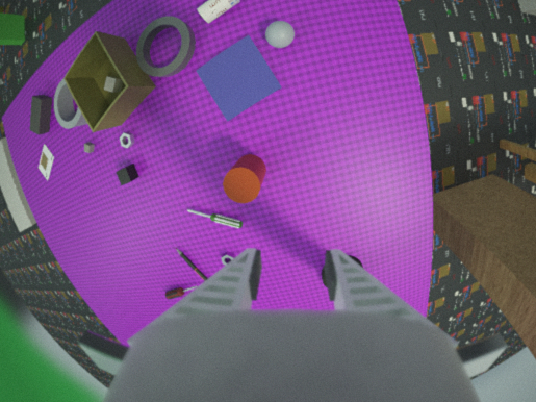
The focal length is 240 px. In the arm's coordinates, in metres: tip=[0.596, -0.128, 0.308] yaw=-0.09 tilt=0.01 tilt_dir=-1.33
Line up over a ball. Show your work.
Ball: at (280, 33)
Going straight down, the gripper lands at: (293, 138)
Offset right in the image ≈ -0.020 m
Offset up in the image ≈ 0.161 m
Image right, in the arm's axes = (cos(yaw), sin(yaw)) = (cos(-0.09), sin(-0.09)) = (0.996, -0.090)
Image up, in the arm's axes = (-sin(yaw), cos(yaw)) = (0.090, 0.996)
Move = offset right * image right + offset up * image up = -0.020 * (0.996, -0.090) + 0.161 * (0.090, 0.996) = (-0.005, 0.162) m
Target = tip + move = (0.596, -0.128) + (-0.005, 0.162) = (0.591, 0.034) m
Length of the move = sqrt((-0.005)^2 + 0.162^2) = 0.162 m
Already lined up (within 0.02 m)? 0.162 >= 0.02, so no
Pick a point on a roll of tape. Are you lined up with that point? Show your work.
Roll of tape: at (151, 35)
Going straight down, the gripper lands at: (293, 138)
Offset right in the image ≈ -0.243 m
Offset up in the image ≈ 0.193 m
Image right, in the arm's axes = (cos(yaw), sin(yaw)) = (cos(-0.09), sin(-0.09)) = (0.996, -0.090)
Image up, in the arm's axes = (-sin(yaw), cos(yaw)) = (0.090, 0.996)
Move = offset right * image right + offset up * image up = -0.243 * (0.996, -0.090) + 0.193 * (0.090, 0.996) = (-0.225, 0.214) m
Target = tip + move = (0.596, -0.128) + (-0.225, 0.214) = (0.371, 0.086) m
Length of the move = sqrt((-0.225)^2 + 0.214^2) = 0.311 m
Lined up (within 0.02 m)? 0.311 >= 0.02, so no
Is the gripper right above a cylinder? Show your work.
Cylinder: at (245, 179)
Going straight down, the gripper lands at: (293, 138)
Offset right in the image ≈ -0.065 m
Offset up in the image ≈ -0.044 m
Image right, in the arm's axes = (cos(yaw), sin(yaw)) = (cos(-0.09), sin(-0.09)) = (0.996, -0.090)
Image up, in the arm's axes = (-sin(yaw), cos(yaw)) = (0.090, 0.996)
Move = offset right * image right + offset up * image up = -0.065 * (0.996, -0.090) + (-0.044) * (0.090, 0.996) = (-0.069, -0.038) m
Target = tip + move = (0.596, -0.128) + (-0.069, -0.038) = (0.527, -0.166) m
Length of the move = sqrt((-0.069)^2 + (-0.038)^2) = 0.079 m
Lined up (within 0.02 m)? 0.079 >= 0.02, so no
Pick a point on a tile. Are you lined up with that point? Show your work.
Tile: at (238, 78)
Going straight down, the gripper lands at: (293, 138)
Offset right in the image ≈ -0.086 m
Offset up in the image ≈ 0.099 m
Image right, in the arm's axes = (cos(yaw), sin(yaw)) = (cos(-0.09), sin(-0.09)) = (0.996, -0.090)
Image up, in the arm's axes = (-sin(yaw), cos(yaw)) = (0.090, 0.996)
Move = offset right * image right + offset up * image up = -0.086 * (0.996, -0.090) + 0.099 * (0.090, 0.996) = (-0.077, 0.106) m
Target = tip + move = (0.596, -0.128) + (-0.077, 0.106) = (0.519, -0.022) m
Length of the move = sqrt((-0.077)^2 + 0.106^2) = 0.131 m
Lined up (within 0.02 m)? 0.131 >= 0.02, so no
